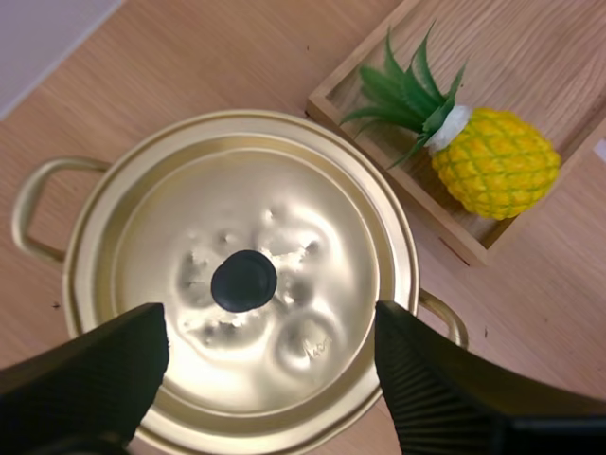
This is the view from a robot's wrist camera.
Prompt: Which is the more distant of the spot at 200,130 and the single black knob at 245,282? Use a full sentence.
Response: Of the pair the spot at 200,130 and the single black knob at 245,282, the one farther out is the spot at 200,130.

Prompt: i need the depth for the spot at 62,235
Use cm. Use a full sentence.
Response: Relative to the camera, the spot at 62,235 sits at a depth of 24.8 centimeters.

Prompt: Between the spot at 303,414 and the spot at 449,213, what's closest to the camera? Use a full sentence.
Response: When the spot at 303,414 and the spot at 449,213 are compared by distance to the camera, the closer is the spot at 303,414.

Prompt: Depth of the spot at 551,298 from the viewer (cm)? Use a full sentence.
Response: From where the picture was taken, the spot at 551,298 is about 26.2 centimeters away.

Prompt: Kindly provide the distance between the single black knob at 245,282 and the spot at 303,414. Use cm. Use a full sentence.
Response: The actual distance between the single black knob at 245,282 and the spot at 303,414 is close to 7.8 centimeters.

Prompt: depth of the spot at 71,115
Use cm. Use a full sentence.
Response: The depth at the spot at 71,115 is 25.3 centimeters.

